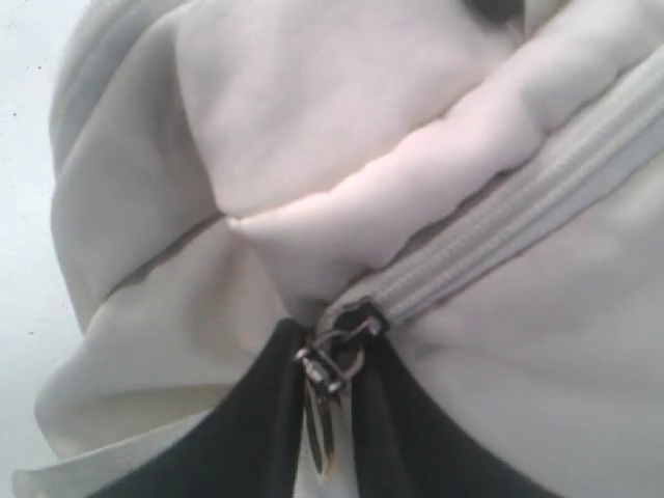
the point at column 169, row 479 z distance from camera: 6.0 cm
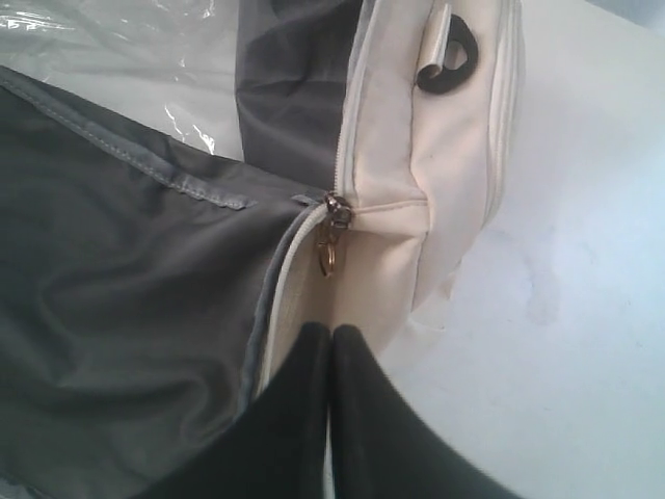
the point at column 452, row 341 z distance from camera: 41.2 cm
